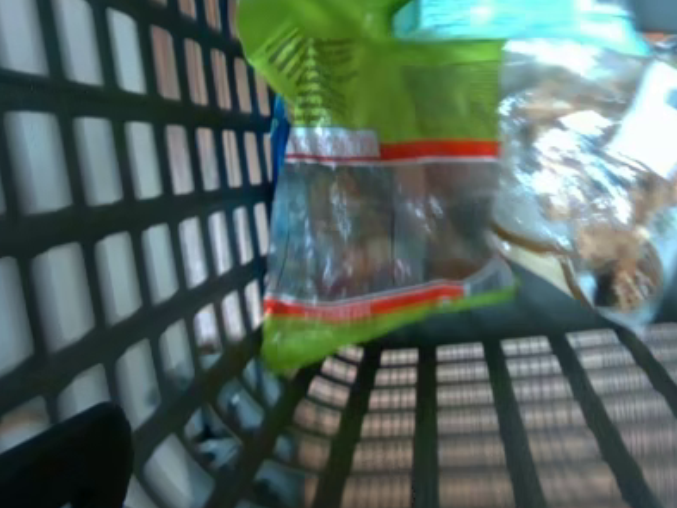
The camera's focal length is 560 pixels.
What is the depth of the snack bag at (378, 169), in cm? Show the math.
Real size ≈ 10.2 cm
Edges: (281, 176), (496, 161)
Size in the image = sqrt((496 - 281)^2 + (176 - 161)^2) = 216 px
Distance = focal length * real size / size in the image = 560 * 10.2 / 216 = 26.4 cm
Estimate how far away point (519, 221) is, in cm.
29.4
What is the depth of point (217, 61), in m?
0.244
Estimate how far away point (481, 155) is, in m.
0.270
